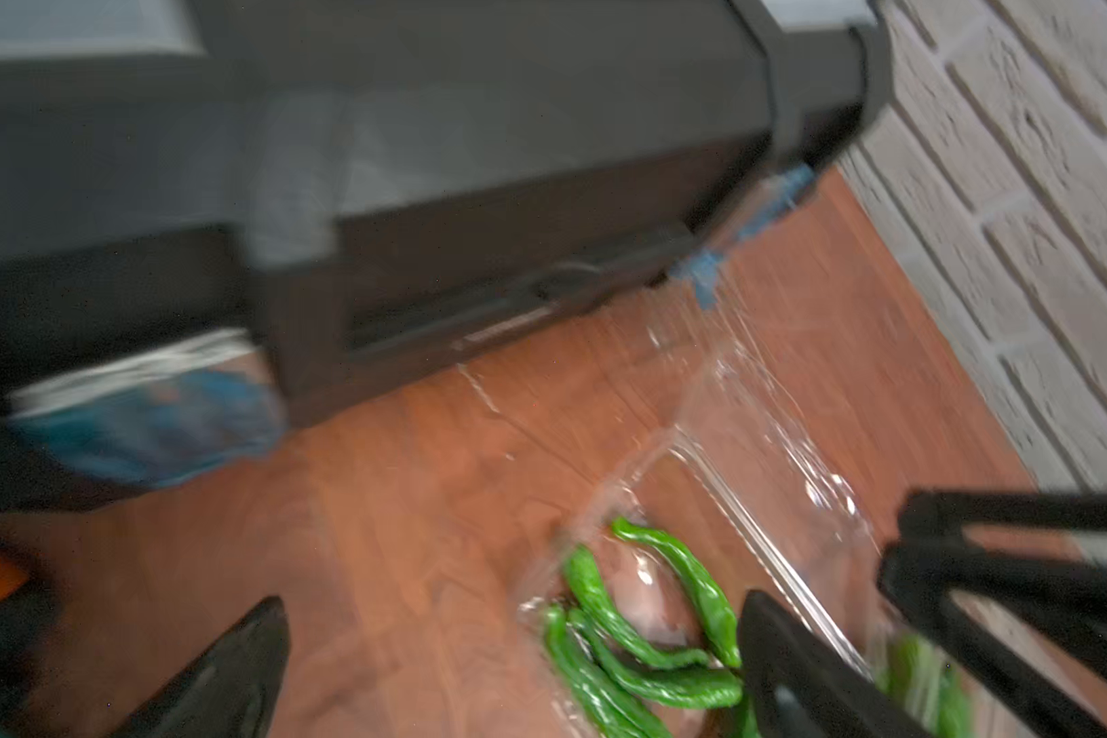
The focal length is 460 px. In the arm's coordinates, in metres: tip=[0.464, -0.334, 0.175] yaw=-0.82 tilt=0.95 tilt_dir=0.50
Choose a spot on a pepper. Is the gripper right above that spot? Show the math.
Pepper: pixel (584, 577)
Going straight down, the gripper lands at: (418, 585)
Gap right in the image ≈ 0.091 m
Gap up in the image ≈ 0.004 m
Image right, in the arm's axes = (cos(yaw), sin(yaw)) = (cos(-0.82), sin(-0.82)) = (0.682, -0.731)
Image up, in the arm's axes = (-sin(yaw), cos(yaw)) = (0.731, 0.682)
Move = gap right * image right + gap up * image up = 0.091 * (0.682, -0.731) + 0.004 * (0.731, 0.682) = (0.065, -0.064) m
Goal = tip + move = (0.464, -0.334) + (0.065, -0.064) = (0.529, -0.398) m
Distance to move = sqrt(0.065^2 + (-0.064)^2) = 0.091 m
Lined up (within 0.02 m)? 0.091 >= 0.02, so no
